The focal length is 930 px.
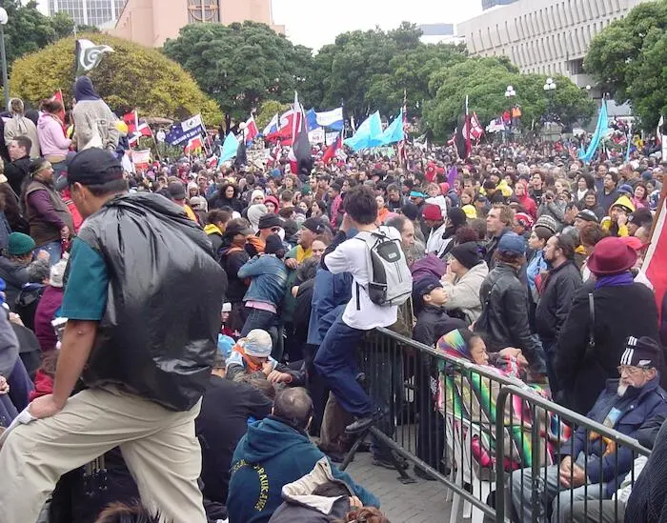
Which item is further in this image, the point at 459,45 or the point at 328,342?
the point at 459,45

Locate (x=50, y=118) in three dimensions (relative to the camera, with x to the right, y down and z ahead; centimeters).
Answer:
(-322, -163, 1066)

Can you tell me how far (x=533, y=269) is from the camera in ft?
28.6

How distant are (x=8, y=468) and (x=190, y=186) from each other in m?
13.5

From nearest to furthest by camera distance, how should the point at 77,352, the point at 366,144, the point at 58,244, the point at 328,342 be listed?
the point at 77,352 < the point at 328,342 < the point at 58,244 < the point at 366,144

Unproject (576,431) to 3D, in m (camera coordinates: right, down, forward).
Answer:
(1.13, 0.79, 4.34)

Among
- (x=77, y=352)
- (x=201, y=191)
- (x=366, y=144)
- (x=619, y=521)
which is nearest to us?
(x=77, y=352)

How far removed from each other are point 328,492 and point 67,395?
4.47 feet

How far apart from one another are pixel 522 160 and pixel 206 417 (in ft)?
100

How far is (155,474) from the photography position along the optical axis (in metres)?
3.75

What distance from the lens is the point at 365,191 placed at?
6.79m

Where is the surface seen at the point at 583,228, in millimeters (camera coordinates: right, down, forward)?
(2018, -269, 7535)

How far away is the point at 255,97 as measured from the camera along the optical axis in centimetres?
6969

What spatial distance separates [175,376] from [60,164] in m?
8.14

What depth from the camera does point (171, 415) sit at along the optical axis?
12.1ft

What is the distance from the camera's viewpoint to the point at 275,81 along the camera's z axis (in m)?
71.7

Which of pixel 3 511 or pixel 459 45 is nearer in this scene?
pixel 3 511

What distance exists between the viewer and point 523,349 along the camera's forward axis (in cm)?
702

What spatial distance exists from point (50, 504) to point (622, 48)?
4498 cm

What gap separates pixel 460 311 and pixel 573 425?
130 inches

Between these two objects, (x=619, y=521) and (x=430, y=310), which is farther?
(x=430, y=310)

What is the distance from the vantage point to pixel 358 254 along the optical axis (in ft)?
21.5

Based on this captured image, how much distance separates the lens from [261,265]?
855cm
